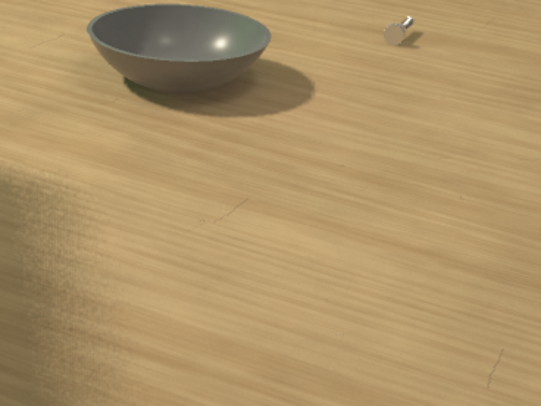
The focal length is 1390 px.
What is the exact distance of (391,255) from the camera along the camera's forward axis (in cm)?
63.9

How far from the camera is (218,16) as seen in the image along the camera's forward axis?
2.837ft

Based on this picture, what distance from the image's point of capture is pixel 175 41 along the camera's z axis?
0.864 metres

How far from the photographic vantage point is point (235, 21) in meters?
0.858

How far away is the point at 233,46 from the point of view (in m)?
0.853

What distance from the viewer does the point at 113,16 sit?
0.847m

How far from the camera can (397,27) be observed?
912 mm
